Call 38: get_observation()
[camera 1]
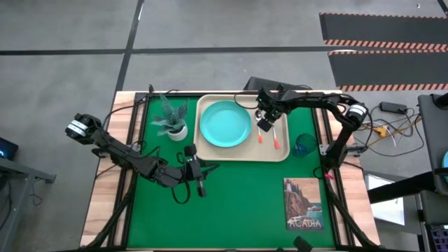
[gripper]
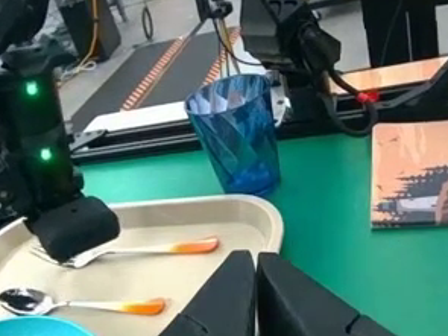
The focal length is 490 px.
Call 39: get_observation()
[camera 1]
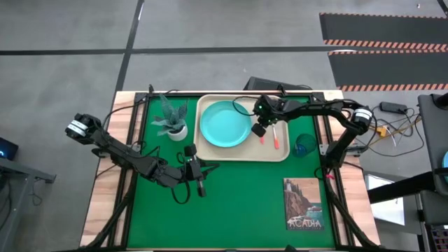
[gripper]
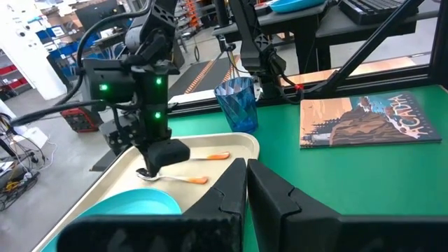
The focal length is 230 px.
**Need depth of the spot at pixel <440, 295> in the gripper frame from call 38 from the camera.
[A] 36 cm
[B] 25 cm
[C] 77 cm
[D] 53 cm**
A

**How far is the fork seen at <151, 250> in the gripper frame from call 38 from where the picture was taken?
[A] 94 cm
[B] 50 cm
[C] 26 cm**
B

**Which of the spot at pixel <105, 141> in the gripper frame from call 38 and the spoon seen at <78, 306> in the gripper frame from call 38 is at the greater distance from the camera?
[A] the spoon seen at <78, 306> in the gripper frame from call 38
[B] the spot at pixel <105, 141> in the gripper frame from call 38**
B

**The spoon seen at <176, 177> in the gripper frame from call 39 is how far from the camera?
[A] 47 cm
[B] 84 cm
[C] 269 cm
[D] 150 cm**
A

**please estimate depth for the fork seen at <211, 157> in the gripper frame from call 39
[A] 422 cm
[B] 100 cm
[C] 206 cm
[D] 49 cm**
D

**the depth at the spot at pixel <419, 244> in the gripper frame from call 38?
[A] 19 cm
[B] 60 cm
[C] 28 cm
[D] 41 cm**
D

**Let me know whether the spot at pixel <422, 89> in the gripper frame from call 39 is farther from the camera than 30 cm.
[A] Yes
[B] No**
A

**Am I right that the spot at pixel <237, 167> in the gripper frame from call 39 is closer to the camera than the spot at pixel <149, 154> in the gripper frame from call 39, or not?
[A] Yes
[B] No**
A

